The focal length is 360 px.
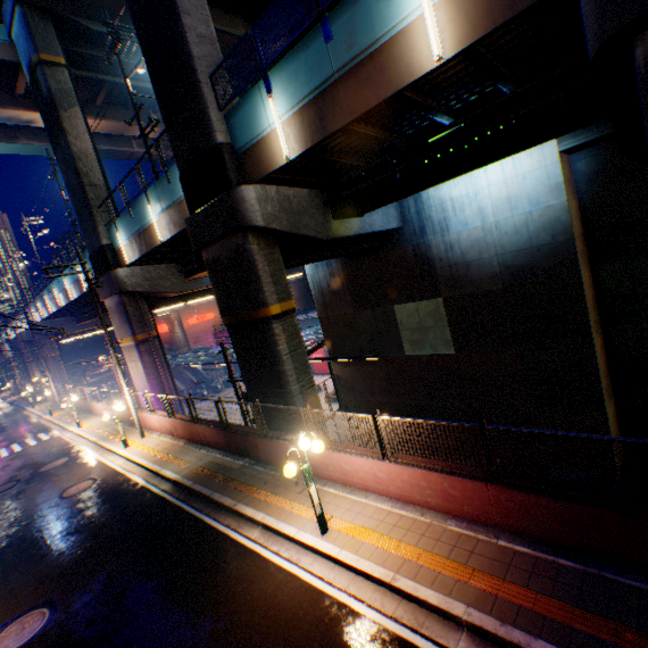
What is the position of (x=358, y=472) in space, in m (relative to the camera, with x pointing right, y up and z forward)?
(0.91, -3.83, 9.46)

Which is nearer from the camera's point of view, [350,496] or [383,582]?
[383,582]

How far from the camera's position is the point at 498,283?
1649cm

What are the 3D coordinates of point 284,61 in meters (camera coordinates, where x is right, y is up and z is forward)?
(-1.10, 7.44, 10.22)

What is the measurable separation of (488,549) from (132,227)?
2127 cm

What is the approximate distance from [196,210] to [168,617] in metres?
12.4

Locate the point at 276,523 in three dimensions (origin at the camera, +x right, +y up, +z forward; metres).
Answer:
(-1.18, -5.01, 9.26)

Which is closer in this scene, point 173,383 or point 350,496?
point 350,496

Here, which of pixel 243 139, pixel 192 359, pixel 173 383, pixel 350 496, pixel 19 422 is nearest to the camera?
pixel 350 496

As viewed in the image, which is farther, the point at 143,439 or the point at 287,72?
the point at 143,439

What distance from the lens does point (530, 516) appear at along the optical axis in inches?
260

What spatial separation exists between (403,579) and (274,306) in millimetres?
8974

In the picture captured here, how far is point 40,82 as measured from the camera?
21523 millimetres

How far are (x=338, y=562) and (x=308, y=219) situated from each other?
36.4ft

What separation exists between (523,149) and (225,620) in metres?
14.5

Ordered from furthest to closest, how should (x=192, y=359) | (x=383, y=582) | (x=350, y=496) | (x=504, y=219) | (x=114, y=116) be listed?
(x=192, y=359)
(x=114, y=116)
(x=504, y=219)
(x=350, y=496)
(x=383, y=582)

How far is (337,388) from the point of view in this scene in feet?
88.2

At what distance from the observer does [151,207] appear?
58.8 ft

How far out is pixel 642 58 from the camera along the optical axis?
5200 millimetres

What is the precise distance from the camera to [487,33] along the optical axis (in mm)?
6894

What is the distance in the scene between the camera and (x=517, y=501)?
6673mm

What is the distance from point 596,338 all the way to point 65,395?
42955 mm

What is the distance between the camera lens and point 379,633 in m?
6.05
